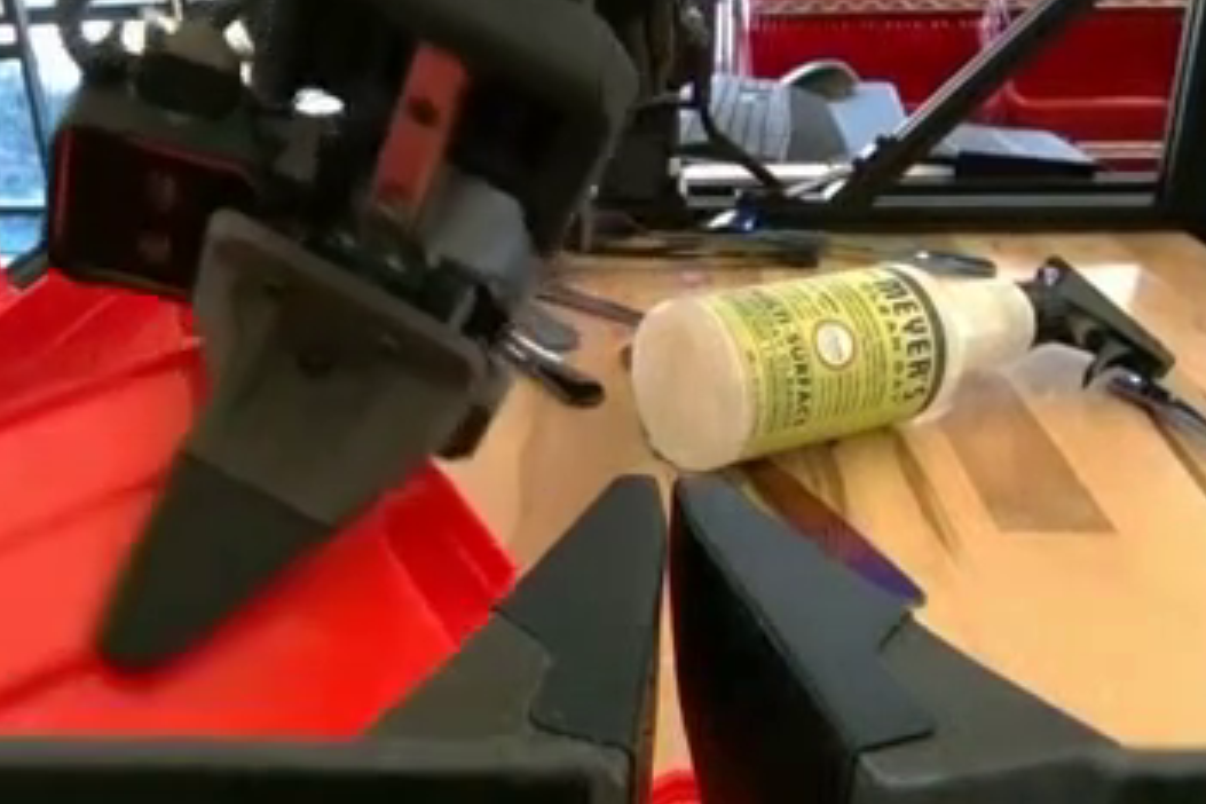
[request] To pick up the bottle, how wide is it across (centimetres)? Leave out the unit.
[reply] 6.6
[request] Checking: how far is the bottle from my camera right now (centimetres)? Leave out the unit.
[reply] 44.0
